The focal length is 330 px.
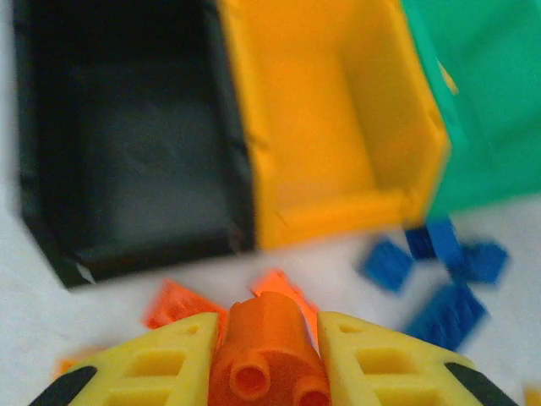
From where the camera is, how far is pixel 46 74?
0.20 metres

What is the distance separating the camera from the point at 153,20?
0.745 feet

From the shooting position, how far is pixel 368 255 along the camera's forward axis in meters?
0.25

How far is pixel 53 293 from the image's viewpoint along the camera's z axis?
0.735 ft

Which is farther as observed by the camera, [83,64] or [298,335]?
[83,64]

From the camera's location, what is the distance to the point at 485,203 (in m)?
0.25

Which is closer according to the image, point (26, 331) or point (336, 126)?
point (26, 331)

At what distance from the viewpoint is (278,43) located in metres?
0.28

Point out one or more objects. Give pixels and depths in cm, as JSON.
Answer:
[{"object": "orange brick", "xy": [259, 372], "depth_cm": 7.0}, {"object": "black bin", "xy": [144, 259], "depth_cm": 20.4}]

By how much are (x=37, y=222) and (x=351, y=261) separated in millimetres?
207

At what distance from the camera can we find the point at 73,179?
0.713 ft

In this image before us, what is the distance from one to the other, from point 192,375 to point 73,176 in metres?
0.20

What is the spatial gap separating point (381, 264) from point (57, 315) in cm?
22.8

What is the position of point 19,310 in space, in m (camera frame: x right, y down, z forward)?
(-0.164, 0.071, 0.219)

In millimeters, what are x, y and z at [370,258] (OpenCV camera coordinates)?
(77, 40, 243)

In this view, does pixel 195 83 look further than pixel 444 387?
Yes

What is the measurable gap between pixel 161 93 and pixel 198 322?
229mm

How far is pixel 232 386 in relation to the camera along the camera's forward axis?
68 mm
